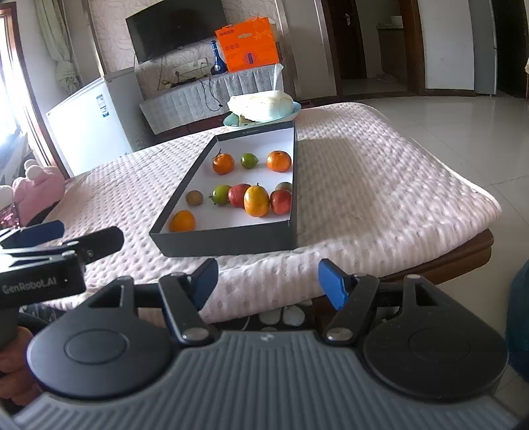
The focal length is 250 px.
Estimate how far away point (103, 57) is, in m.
1.800
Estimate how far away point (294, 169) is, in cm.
33.2
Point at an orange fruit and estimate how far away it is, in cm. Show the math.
Pixel: (278, 161)
Opposite edges: (279, 150), (279, 171)
Apparent size = 171 - 150 = 21 px
Real size ≈ 3.4 cm
Distance from the camera = focal length * real size / apparent size = 250 * 3.4 / 21 = 40.5 cm
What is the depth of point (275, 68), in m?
1.645
